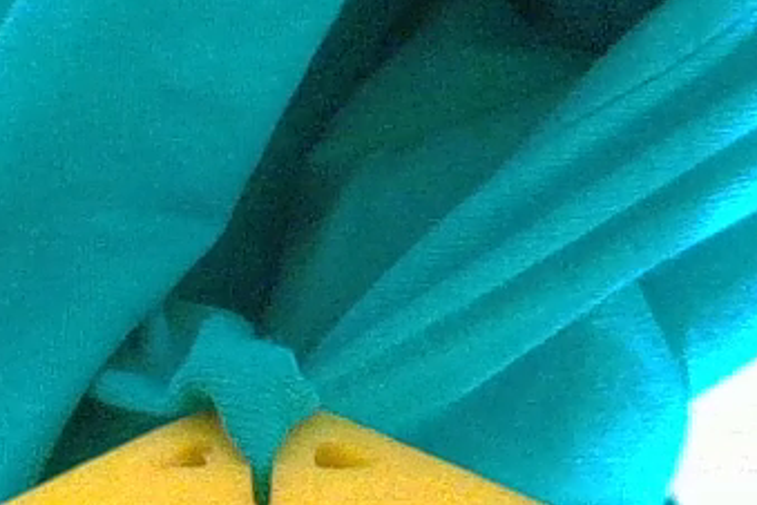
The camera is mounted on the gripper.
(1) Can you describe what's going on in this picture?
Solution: Two yellow gripper fingers at the bottom edge are pinching a bit of teal fabric. The cloth fills most of the view, with folds stretching from the pinched spot toward the upper right. A bright white patch shows at the lower right.
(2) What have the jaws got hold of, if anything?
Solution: A pinch of teal fabric
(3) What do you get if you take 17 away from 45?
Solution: 28
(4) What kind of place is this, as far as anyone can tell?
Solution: The setting can't be made out, because cloth fills nearly the whole view.
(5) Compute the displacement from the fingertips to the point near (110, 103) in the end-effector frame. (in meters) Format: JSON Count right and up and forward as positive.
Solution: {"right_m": -0.017, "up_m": 0.031, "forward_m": 0.024}
